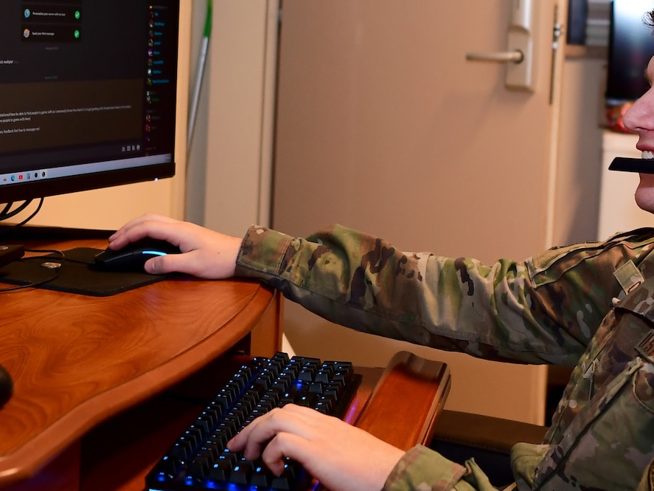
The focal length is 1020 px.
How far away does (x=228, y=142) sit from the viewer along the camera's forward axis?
2716 mm

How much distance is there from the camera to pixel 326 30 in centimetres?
268

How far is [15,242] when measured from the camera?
1540 millimetres

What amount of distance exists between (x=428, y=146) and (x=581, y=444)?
160 centimetres

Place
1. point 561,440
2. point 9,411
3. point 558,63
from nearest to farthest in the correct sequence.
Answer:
point 9,411
point 561,440
point 558,63

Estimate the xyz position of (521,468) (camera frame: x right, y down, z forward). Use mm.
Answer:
(232, 264, 1233)

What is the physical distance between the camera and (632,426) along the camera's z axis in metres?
1.05

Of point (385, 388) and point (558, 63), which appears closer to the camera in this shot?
point (385, 388)

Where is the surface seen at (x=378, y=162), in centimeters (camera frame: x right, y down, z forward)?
(14, -22, 269)

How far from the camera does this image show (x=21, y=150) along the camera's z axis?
1333 millimetres

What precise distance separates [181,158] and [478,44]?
31.2 inches

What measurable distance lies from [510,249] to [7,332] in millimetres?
1662

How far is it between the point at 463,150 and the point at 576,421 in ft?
5.06

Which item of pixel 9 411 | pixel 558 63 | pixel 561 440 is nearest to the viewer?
pixel 9 411

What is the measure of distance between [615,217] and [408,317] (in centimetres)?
157

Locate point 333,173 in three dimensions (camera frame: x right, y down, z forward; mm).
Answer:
(18, -193, 2740)

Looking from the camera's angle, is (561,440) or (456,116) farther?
(456,116)

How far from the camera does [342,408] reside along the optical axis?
1.22 m

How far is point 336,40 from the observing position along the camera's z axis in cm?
268

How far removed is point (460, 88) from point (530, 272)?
48.6 inches

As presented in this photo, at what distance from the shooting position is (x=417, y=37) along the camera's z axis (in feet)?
8.53

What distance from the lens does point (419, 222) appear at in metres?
2.66

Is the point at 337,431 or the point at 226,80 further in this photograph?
the point at 226,80
